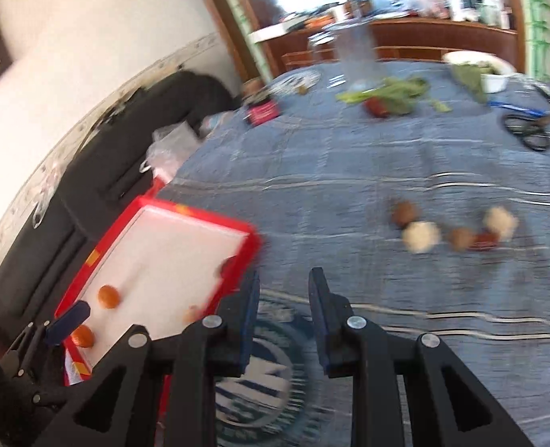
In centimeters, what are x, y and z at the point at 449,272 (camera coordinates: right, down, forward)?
(13.9, 4.1, 15.9)

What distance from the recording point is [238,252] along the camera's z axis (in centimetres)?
22.3

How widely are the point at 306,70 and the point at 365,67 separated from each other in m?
0.26

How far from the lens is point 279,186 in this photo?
30.1 cm

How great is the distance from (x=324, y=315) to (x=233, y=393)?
138 mm

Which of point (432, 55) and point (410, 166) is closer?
point (410, 166)

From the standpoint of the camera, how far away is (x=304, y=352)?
0.547 feet

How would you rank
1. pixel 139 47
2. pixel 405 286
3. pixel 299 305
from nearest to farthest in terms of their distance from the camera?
pixel 405 286, pixel 299 305, pixel 139 47

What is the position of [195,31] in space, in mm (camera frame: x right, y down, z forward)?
(-509, -1187, 1126)

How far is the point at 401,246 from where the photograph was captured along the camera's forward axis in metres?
0.19

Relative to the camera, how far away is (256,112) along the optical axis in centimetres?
41.4

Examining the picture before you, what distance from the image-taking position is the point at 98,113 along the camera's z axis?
92.2 cm

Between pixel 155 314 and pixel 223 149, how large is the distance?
0.29 meters

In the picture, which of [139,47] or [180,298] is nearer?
[180,298]

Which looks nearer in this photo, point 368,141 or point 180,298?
point 180,298

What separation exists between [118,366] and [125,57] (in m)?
1.47

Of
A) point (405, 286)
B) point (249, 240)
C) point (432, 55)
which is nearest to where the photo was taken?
point (405, 286)

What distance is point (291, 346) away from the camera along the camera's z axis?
0.17 m

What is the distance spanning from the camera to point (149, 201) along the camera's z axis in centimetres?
34.6

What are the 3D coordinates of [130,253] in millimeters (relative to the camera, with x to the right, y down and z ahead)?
(-210, 45, 314)

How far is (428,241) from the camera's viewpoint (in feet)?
0.57

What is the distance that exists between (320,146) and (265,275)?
0.641 ft

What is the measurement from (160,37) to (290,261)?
4.934 ft
